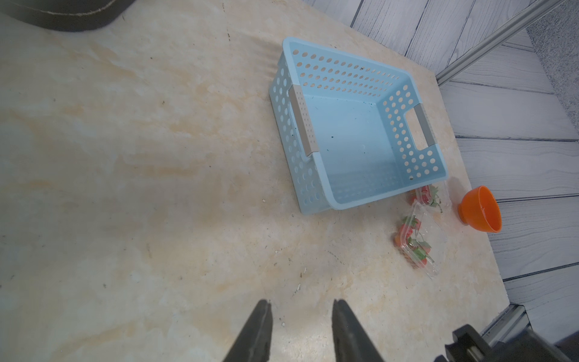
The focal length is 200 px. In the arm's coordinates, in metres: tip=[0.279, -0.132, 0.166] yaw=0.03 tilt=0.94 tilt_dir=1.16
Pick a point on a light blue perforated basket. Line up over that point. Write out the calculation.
Light blue perforated basket: at (344, 75)
Where the gripper would land: (223, 282)
Offset right in the picture ≈ 0.152 m
Offset up in the picture ≈ 0.297 m
Picture right, in the arm's axes = (cos(yaw), sin(yaw)) = (cos(0.03), sin(0.03)) = (1.000, 0.030)
Picture up, in the arm's axes = (-sin(yaw), cos(yaw)) = (-0.030, 1.000)
Move = offset right · picture right + offset up · picture up = 0.152 · (1.000, 0.030) + 0.297 · (-0.030, 1.000) = (0.143, 0.302) m
Goal = tip + move = (0.279, -0.132) + (0.143, 0.302) = (0.422, 0.170) m
Distance to move = √(0.143² + 0.302²) = 0.334 m
Already lined up (within 0.02 m)? 0.334 ≥ 0.02, so no
